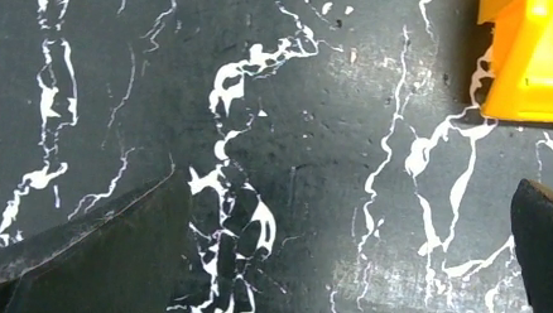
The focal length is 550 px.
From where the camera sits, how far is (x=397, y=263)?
0.29 m

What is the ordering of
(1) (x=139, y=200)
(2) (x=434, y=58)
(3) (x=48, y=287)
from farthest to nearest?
(2) (x=434, y=58) → (1) (x=139, y=200) → (3) (x=48, y=287)

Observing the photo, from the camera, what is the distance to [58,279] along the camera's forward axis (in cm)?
9.2

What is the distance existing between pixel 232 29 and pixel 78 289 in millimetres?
210

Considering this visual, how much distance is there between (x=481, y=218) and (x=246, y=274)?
128 mm

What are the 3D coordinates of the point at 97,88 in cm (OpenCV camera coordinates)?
(-9.0, -3.5, 29.4)

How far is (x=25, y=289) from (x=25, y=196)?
0.769ft

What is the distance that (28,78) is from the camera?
296 mm

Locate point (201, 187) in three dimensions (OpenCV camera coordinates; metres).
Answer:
(-0.038, 0.016, 0.293)

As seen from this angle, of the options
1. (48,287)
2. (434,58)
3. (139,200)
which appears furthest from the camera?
(434,58)

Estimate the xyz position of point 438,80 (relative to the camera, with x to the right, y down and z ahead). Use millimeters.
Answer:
(87, -41, 281)

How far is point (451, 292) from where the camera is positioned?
0.29 m

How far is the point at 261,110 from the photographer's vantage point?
0.29 metres

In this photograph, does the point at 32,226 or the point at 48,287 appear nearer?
the point at 48,287

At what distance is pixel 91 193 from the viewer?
0.30 metres

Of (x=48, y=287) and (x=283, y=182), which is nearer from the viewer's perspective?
(x=48, y=287)

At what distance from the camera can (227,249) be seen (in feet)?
0.96

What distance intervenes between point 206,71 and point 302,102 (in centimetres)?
5.2

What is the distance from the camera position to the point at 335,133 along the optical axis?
0.29 m

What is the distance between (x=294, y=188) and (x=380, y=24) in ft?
0.32

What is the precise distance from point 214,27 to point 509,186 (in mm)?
178

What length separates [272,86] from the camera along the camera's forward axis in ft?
0.94

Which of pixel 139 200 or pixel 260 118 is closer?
pixel 139 200
